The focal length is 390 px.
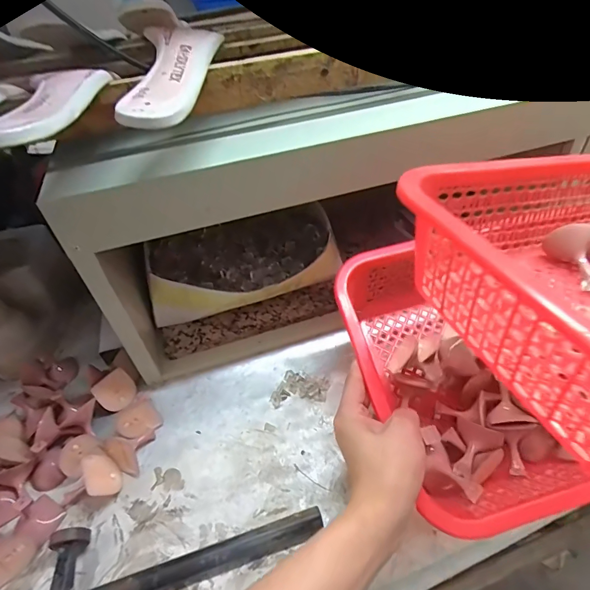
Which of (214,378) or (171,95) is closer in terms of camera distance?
(171,95)

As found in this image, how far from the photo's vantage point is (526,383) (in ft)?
0.748

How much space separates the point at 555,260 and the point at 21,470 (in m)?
0.589

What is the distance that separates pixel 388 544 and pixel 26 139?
0.374 m

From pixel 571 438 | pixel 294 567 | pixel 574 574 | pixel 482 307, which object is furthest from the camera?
pixel 574 574

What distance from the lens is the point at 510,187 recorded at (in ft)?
1.108

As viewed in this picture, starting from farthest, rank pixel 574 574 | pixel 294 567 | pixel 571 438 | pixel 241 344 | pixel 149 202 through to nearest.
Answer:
pixel 574 574 > pixel 241 344 > pixel 149 202 > pixel 294 567 > pixel 571 438

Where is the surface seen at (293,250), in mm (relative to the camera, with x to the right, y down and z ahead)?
(-2, -66, 593)

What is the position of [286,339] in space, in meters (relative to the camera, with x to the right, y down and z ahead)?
(-0.012, 0.062, 0.547)

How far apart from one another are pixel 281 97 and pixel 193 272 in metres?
0.268

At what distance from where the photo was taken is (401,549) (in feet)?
1.247

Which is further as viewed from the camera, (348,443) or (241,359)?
(241,359)

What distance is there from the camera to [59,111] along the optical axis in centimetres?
28.4

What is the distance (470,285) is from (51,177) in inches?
14.38

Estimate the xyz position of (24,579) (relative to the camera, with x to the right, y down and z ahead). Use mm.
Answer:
(-258, 272, 376)

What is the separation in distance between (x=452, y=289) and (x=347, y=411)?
6.20 inches

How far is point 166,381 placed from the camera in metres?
0.516

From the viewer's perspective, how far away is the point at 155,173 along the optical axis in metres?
0.370

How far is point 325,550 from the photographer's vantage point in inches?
11.34

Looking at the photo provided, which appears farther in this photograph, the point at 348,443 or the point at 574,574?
the point at 574,574

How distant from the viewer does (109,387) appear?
1.583 ft

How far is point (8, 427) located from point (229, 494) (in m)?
0.269

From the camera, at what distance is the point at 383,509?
29.7 centimetres
